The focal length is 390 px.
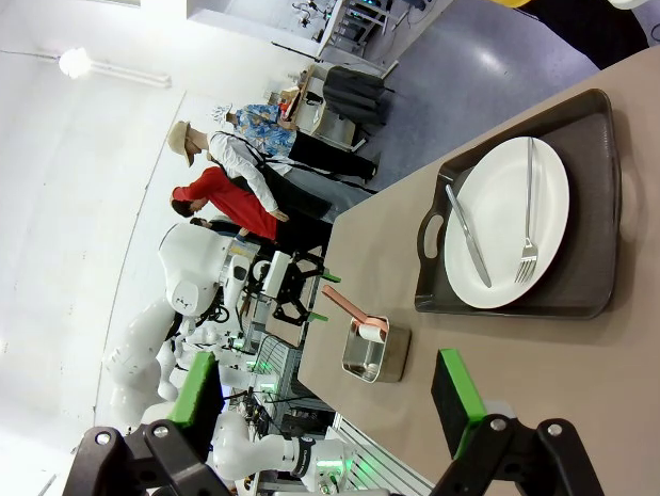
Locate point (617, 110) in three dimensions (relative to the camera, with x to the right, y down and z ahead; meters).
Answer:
(0.362, -0.177, 0.371)

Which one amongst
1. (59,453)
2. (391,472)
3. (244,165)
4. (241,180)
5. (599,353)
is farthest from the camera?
(59,453)

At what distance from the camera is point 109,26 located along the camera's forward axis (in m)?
3.305

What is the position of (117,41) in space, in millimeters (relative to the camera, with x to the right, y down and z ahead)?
(-2429, -2376, 3524)

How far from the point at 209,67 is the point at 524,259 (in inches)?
176.73

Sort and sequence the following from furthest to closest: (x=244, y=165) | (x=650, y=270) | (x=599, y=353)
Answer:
(x=244, y=165) → (x=599, y=353) → (x=650, y=270)

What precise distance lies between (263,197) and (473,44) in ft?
6.360

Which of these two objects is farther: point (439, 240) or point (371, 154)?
point (371, 154)

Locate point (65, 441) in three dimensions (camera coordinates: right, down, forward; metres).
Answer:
(-3.170, 2.272, 3.436)

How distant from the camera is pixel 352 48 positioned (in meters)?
4.703

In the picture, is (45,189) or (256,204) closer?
(256,204)

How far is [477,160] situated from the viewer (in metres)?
0.640

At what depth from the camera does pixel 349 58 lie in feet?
13.531

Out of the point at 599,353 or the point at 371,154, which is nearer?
the point at 599,353

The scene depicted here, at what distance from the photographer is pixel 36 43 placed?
3269 millimetres

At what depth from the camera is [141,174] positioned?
4077mm

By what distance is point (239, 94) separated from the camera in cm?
448.5

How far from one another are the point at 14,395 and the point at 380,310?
15.780 ft

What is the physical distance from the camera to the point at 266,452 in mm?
983

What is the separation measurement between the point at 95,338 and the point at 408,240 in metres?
4.177

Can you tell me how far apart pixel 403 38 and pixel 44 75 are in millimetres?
4456

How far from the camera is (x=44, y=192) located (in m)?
3.612

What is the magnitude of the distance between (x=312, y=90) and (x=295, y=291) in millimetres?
4004
